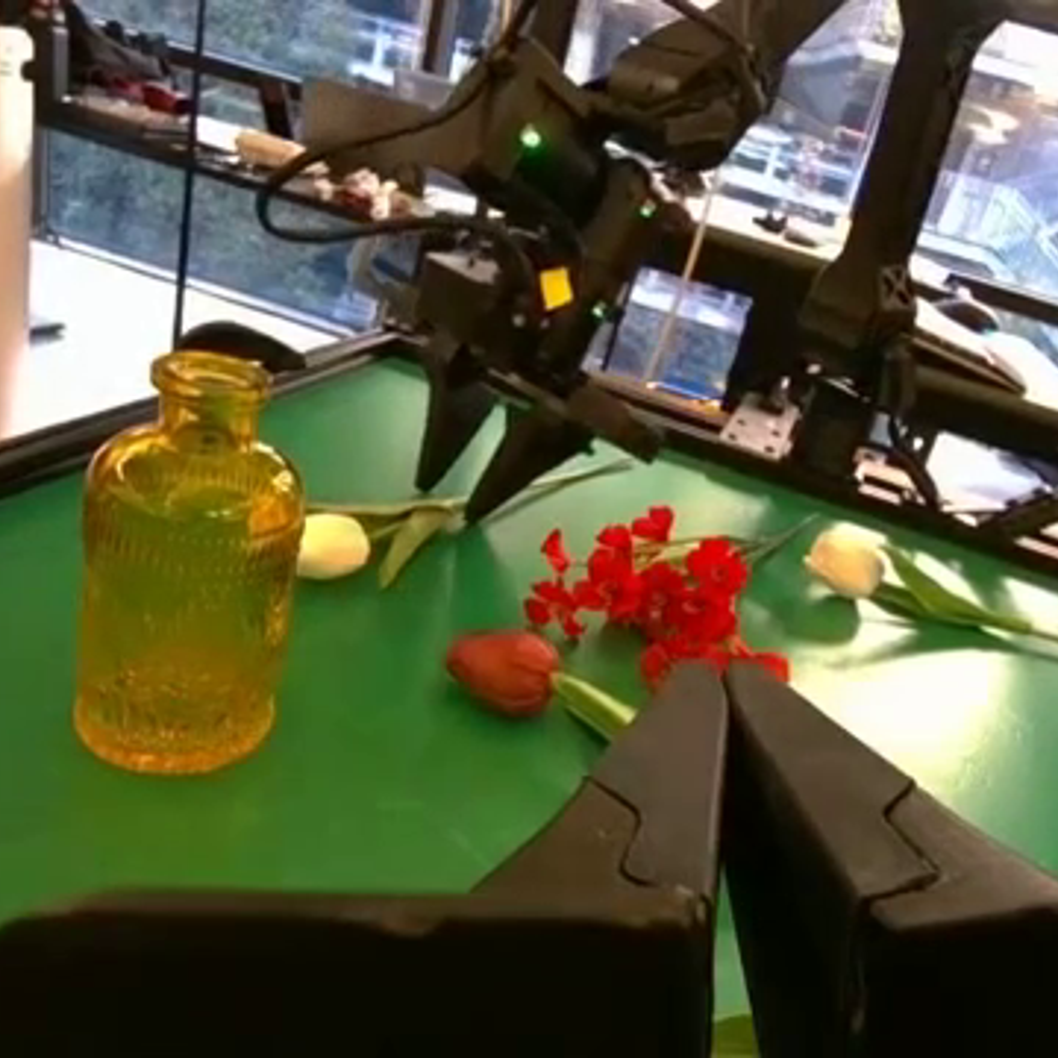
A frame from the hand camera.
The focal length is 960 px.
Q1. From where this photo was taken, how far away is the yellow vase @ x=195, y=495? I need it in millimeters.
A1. about 281 millimeters

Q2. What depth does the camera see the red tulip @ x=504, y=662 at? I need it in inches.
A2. about 14.9 inches

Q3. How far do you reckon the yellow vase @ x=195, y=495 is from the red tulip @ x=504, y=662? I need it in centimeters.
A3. about 14.1 centimeters

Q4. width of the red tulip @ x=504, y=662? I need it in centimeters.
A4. about 4.3 centimeters

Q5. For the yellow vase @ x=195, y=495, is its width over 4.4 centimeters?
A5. yes

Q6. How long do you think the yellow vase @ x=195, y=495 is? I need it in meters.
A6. about 0.135 meters

